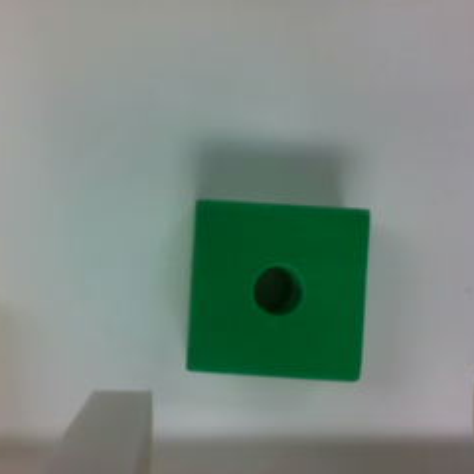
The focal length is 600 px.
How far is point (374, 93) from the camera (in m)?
0.237
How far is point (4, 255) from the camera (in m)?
0.237
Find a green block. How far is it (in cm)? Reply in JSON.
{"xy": [279, 289], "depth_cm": 23.1}
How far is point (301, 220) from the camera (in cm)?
20.8
